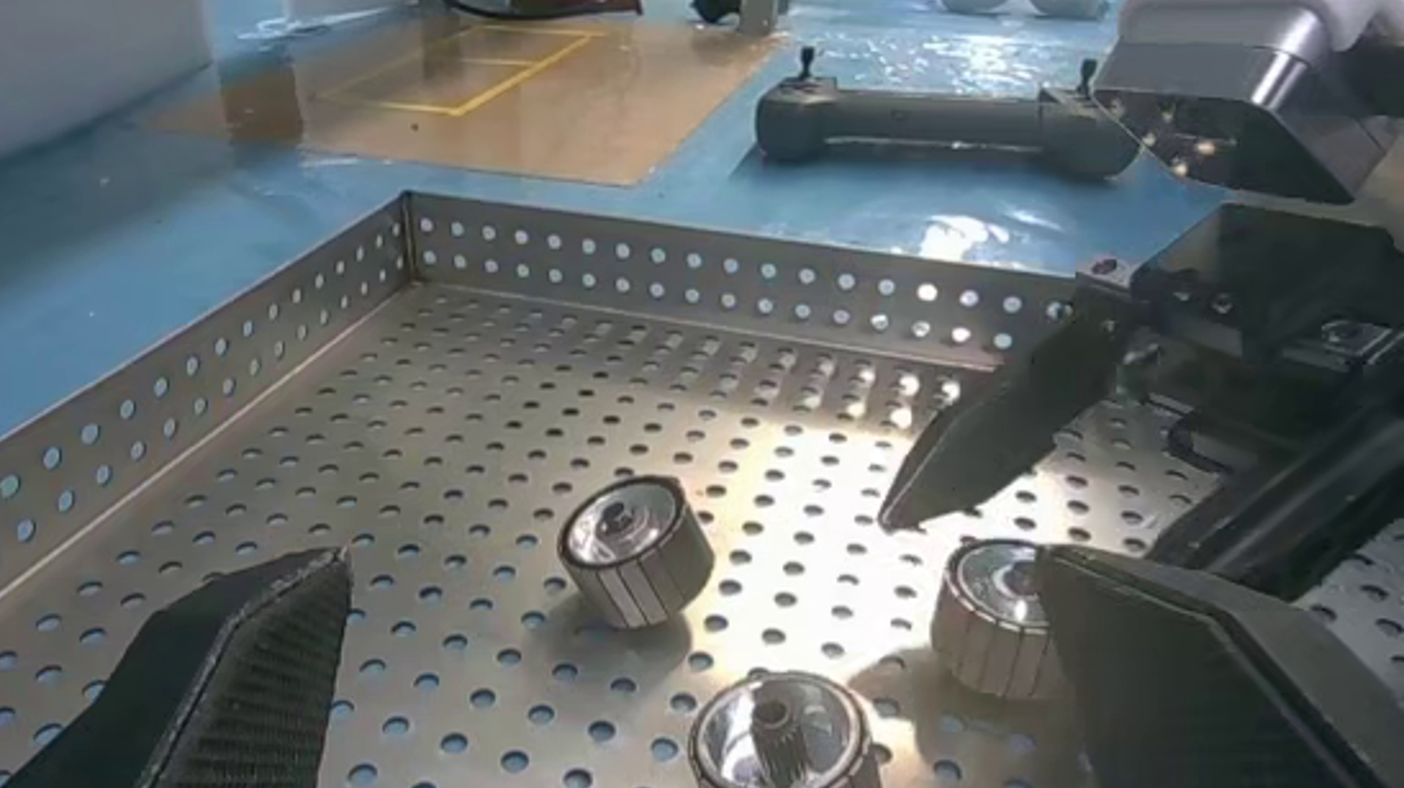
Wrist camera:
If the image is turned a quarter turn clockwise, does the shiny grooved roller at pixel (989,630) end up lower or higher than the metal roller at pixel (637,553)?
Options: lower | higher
lower
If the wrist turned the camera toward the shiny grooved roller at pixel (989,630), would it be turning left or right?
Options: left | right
right
